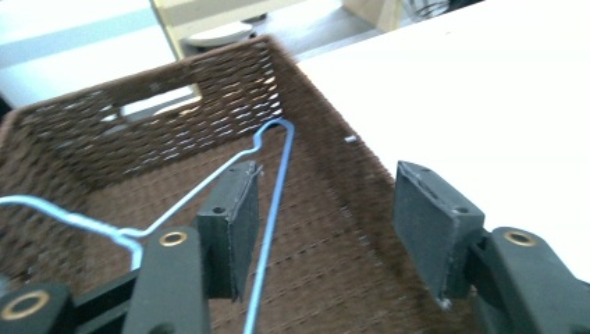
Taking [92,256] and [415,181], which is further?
[92,256]

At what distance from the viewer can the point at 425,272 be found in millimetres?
85

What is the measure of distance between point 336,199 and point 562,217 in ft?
0.674

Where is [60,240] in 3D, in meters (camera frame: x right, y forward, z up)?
(-0.214, 0.273, -0.066)

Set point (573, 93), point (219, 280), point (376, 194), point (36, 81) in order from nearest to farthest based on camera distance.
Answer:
point (219, 280)
point (376, 194)
point (573, 93)
point (36, 81)

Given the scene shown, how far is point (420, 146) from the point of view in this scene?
350 mm

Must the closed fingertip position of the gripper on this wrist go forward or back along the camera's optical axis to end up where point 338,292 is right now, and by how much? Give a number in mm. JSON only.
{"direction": "forward", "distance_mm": 134}

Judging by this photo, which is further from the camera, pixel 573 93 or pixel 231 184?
pixel 573 93

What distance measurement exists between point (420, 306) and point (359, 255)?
0.205 feet

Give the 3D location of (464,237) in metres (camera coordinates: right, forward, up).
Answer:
(0.041, 0.073, -0.017)

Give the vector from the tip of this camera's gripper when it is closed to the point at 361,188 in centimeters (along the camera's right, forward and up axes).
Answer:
(4.1, 11.8, -0.9)

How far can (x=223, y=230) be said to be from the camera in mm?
73

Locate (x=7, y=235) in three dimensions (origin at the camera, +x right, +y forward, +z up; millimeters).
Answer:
(-210, 219, -50)

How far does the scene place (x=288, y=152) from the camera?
0.357 m

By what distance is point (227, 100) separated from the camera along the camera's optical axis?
35.2 centimetres

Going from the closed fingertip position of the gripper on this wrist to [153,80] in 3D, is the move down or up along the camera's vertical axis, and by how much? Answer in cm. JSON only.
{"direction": "up", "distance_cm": 9.7}

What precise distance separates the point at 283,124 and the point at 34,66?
1255 mm

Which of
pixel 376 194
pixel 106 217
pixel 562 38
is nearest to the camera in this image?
pixel 376 194

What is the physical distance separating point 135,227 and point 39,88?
1.250 meters

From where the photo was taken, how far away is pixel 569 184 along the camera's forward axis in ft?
0.965

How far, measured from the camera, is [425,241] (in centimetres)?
8.5

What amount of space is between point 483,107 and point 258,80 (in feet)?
0.931

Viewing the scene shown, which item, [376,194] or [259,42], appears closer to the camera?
[376,194]

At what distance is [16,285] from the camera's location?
214 mm

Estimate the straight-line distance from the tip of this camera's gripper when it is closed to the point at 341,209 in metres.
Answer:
0.191

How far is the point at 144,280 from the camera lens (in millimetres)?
56

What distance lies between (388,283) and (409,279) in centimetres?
3.1
